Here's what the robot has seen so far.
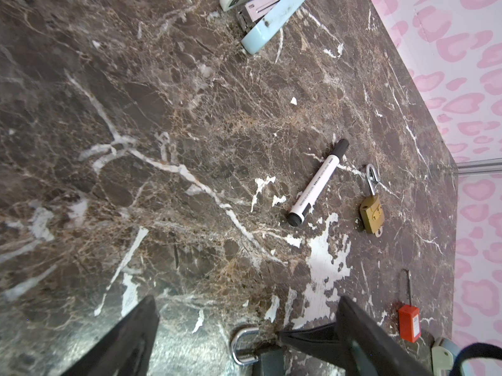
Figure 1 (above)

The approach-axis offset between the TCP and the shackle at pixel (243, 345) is 5.0 cm.
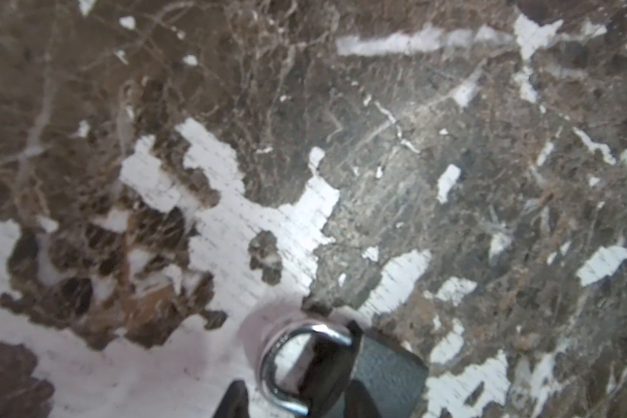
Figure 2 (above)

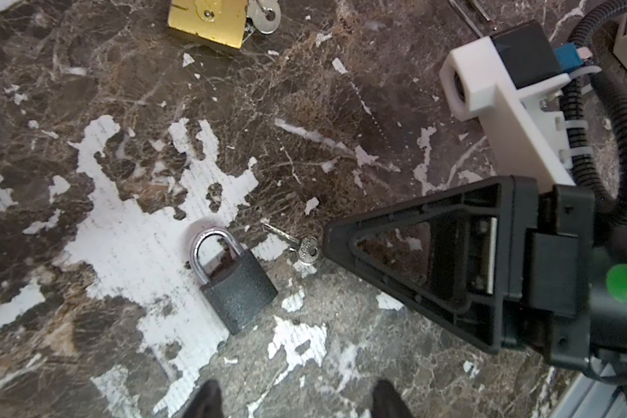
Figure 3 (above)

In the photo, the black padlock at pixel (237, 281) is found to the left of the gripper.
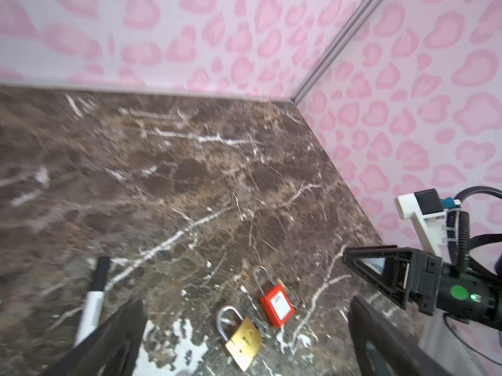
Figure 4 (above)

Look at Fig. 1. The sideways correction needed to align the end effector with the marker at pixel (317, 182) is 8.7 cm to the right.
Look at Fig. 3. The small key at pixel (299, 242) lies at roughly 23.1 cm from the camera.
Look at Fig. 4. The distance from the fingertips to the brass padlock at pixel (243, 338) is 24.3 cm.
